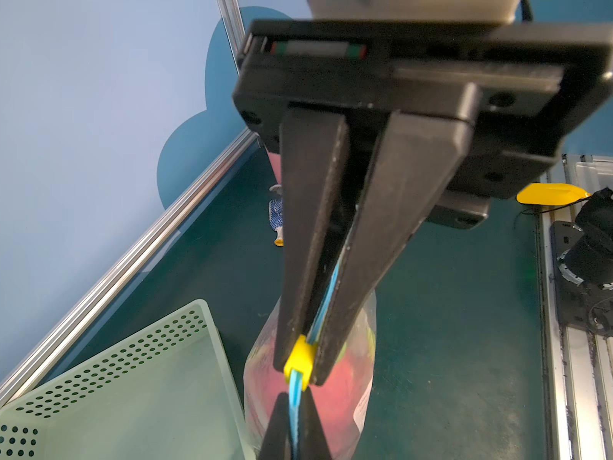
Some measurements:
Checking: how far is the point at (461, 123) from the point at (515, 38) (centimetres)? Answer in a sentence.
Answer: The estimated distance from the point at (515, 38) to the point at (461, 123) is 2 centimetres.
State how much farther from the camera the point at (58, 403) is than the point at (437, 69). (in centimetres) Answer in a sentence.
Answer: With the point at (437, 69) set to zero depth, the point at (58, 403) sits at 27 centimetres.
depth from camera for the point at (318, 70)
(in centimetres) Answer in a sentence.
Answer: The z-distance from the camera to the point at (318, 70) is 8 centimetres.
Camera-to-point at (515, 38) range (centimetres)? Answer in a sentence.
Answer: Relative to the camera, the point at (515, 38) sits at a depth of 7 centimetres.
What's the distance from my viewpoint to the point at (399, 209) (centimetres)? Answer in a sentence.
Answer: Looking through the camera, the point at (399, 209) is about 7 centimetres away.
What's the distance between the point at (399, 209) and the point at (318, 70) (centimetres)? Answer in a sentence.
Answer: Between the point at (399, 209) and the point at (318, 70), the distance is 5 centimetres.
